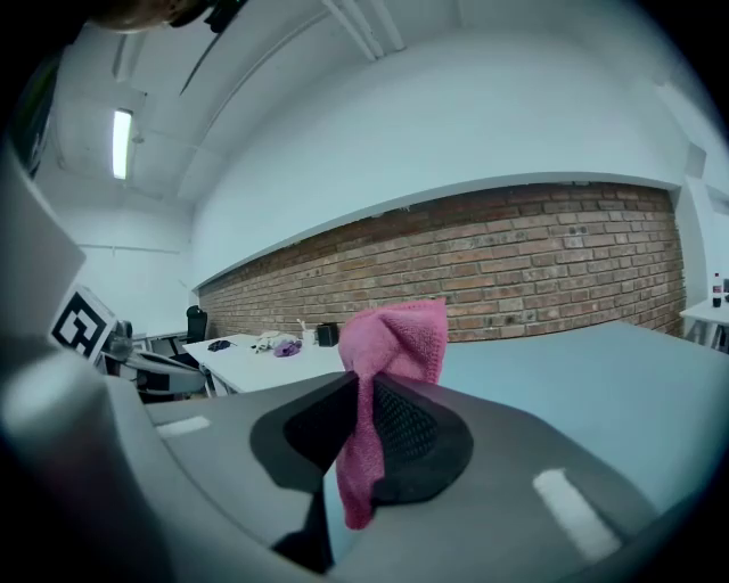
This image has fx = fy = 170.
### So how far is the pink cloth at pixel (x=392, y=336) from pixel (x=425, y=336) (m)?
0.021 m

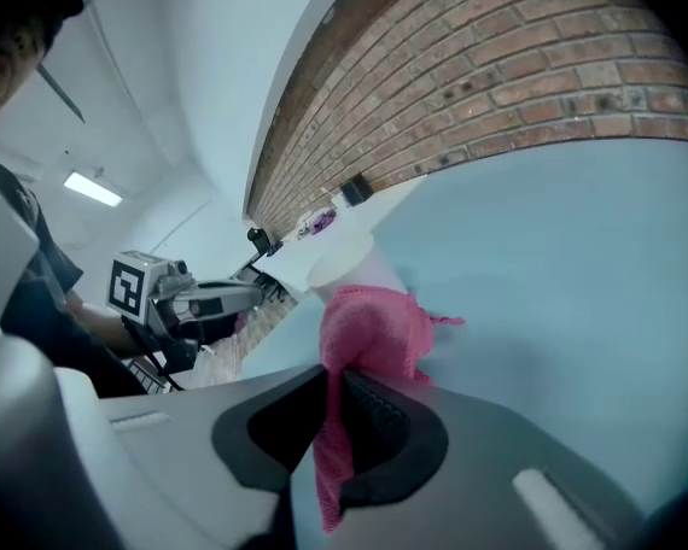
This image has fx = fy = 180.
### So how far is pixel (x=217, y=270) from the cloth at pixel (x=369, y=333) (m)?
3.701 m

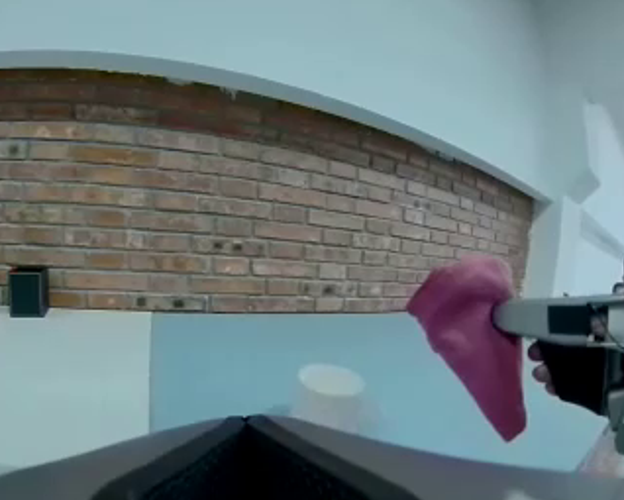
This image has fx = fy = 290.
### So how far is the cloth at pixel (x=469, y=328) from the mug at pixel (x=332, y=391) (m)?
0.160 m

